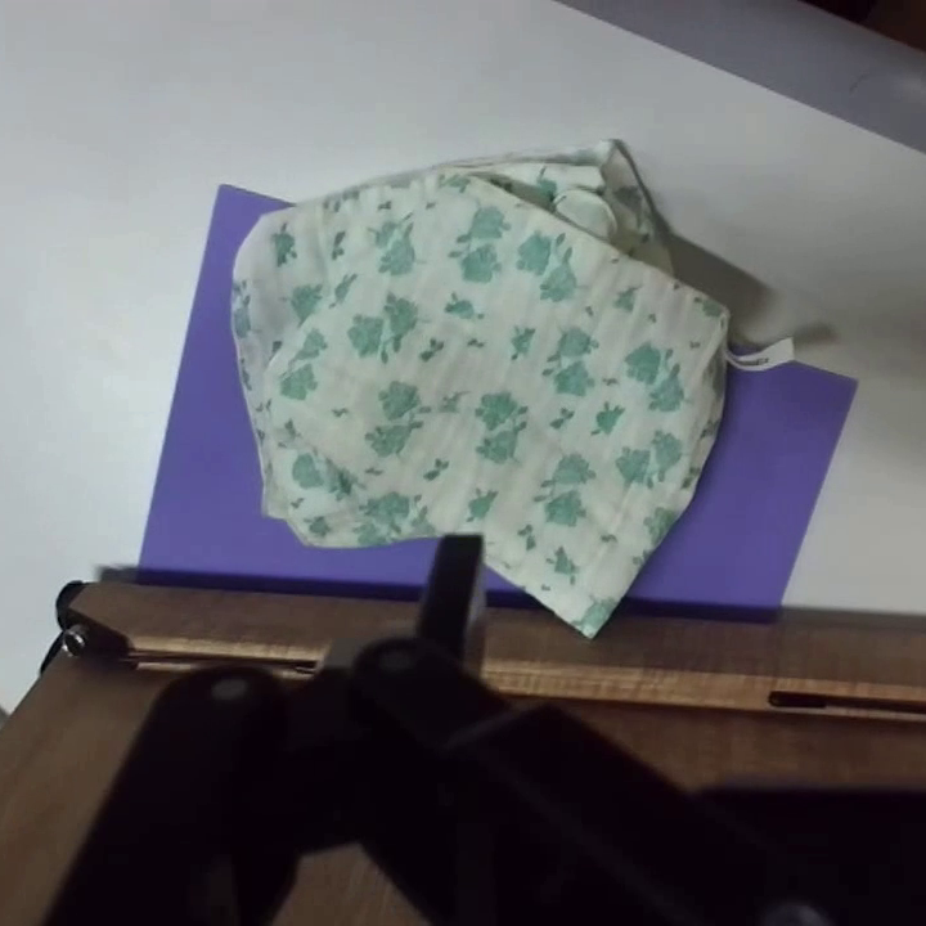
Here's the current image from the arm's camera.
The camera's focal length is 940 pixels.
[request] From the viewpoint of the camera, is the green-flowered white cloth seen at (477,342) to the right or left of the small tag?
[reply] Left.
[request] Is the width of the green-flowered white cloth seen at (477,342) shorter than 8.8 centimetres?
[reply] No.
